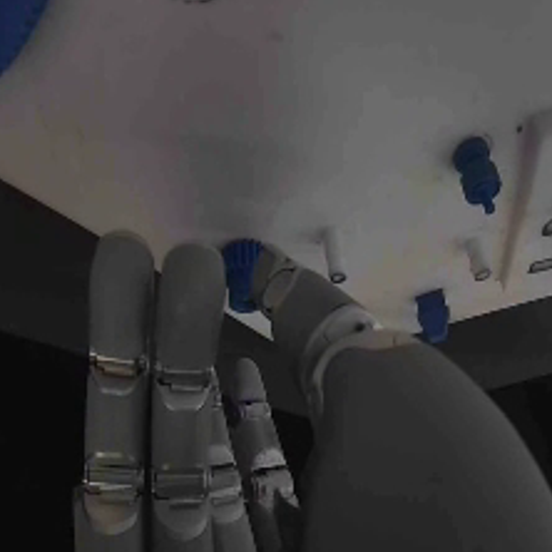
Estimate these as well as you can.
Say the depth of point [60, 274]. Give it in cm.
14.7 centimetres from the camera.

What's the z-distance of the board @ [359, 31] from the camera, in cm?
Maybe 8.0 centimetres.

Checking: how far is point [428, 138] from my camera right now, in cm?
Maybe 10.7 centimetres.

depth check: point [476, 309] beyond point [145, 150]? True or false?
True

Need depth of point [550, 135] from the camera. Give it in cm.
Roughly 9.0 centimetres.

